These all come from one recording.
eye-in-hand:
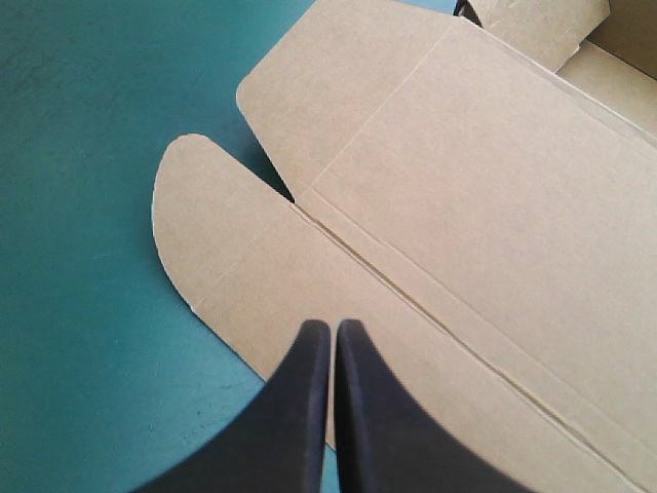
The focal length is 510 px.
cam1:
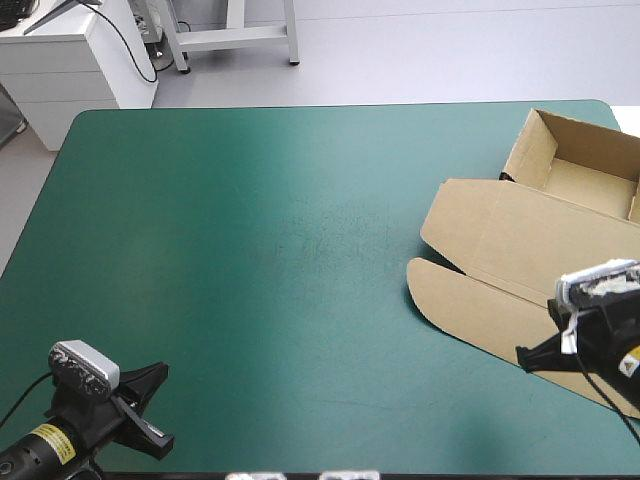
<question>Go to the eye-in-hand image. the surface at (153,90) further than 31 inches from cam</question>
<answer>No.</answer>
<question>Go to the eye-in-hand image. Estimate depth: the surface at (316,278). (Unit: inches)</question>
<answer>13.4 inches.</answer>
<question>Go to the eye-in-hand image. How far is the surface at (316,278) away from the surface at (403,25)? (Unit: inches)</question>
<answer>7.5 inches.</answer>
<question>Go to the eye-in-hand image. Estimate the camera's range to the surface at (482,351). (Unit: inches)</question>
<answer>12.5 inches.</answer>
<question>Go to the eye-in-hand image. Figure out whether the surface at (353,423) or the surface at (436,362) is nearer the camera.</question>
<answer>The surface at (353,423).</answer>
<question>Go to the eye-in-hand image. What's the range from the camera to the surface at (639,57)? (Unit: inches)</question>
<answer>18.0 inches.</answer>
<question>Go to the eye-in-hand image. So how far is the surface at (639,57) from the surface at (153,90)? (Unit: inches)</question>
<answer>16.7 inches.</answer>
